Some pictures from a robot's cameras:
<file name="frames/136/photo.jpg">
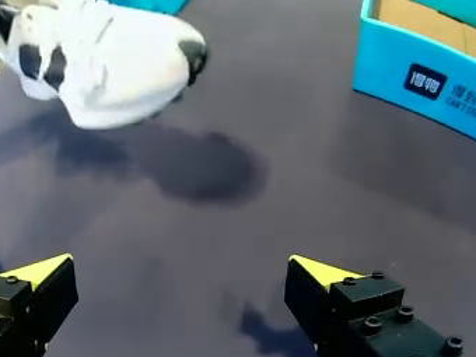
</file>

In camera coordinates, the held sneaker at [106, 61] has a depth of eight inches.
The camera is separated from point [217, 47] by twenty inches.
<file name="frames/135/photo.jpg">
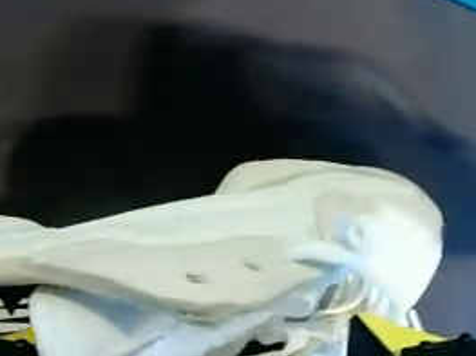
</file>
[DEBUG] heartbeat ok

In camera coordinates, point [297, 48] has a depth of nine inches.
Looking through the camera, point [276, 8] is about eight inches away.
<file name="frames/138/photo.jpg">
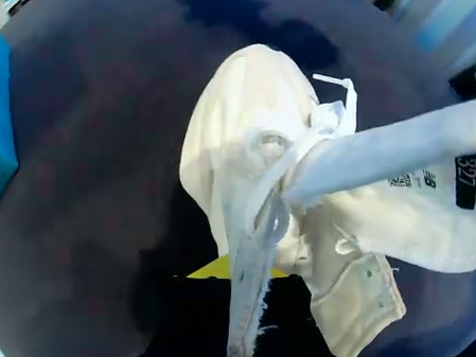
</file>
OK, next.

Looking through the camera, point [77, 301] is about six inches away.
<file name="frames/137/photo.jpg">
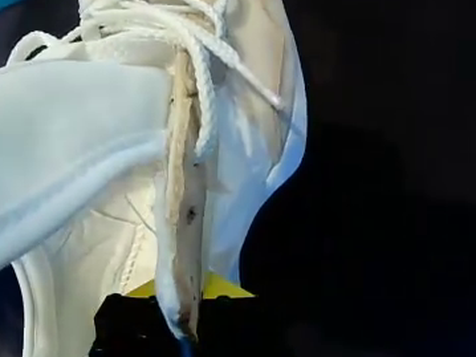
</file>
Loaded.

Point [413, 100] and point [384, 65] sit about one inch from each other.
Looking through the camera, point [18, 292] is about nine inches away.
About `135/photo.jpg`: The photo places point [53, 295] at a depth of three inches.
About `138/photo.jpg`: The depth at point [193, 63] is nine inches.
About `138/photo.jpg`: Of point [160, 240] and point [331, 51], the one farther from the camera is point [331, 51].
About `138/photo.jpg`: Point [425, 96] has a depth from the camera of nine inches.
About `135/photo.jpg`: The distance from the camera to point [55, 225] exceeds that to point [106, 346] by three inches.
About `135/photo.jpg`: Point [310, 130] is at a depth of nine inches.
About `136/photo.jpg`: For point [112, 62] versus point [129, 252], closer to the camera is point [112, 62].
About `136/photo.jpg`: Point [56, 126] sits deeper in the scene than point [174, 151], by three inches.
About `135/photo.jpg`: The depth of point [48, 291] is three inches.
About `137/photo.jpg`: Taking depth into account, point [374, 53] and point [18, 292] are fifteen inches apart.
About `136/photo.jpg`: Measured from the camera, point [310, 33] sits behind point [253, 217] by four inches.
